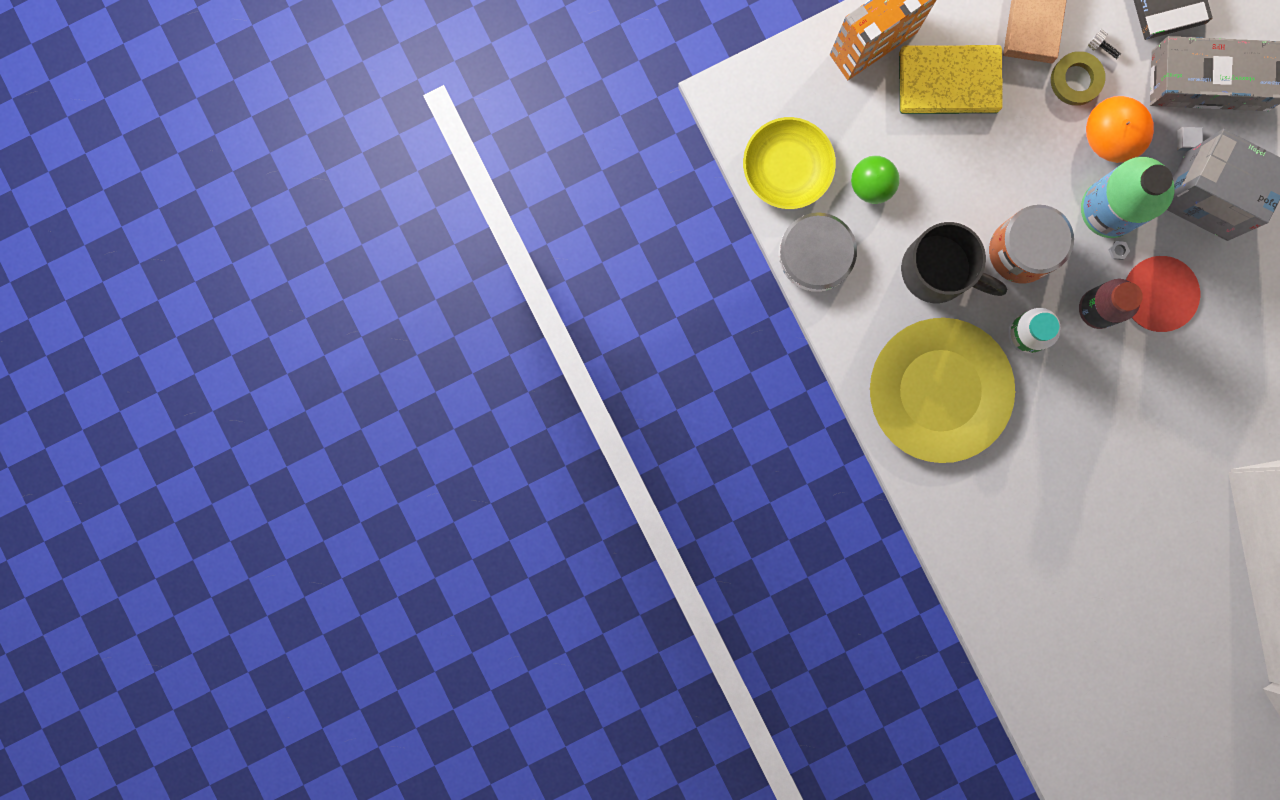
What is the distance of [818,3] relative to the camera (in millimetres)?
2988

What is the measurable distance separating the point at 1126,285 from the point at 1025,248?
0.369 ft

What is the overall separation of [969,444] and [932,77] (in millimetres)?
409

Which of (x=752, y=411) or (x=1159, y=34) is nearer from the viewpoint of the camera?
(x=1159, y=34)

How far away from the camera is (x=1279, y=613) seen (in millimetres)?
2212

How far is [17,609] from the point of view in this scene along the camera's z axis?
9.666 feet

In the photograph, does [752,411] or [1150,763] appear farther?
[752,411]

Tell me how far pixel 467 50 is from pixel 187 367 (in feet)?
1.986

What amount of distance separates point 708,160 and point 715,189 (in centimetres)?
4.3

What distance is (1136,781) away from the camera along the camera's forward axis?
7.518 ft

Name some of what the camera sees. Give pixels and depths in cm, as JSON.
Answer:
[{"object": "ball", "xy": [875, 179], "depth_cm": 227.0}, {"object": "plate", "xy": [942, 390], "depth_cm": 230.8}]

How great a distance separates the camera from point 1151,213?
85.12 inches

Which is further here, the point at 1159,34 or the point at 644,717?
the point at 644,717

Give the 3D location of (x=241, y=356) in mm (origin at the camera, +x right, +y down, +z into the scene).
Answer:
(-569, -62, 2963)

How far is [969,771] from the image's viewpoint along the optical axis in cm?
293.5

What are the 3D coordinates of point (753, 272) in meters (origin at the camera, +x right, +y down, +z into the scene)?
(0.162, -0.182, 2.969)

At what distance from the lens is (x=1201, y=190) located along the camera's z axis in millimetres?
2175

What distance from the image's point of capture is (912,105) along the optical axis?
7.553 feet
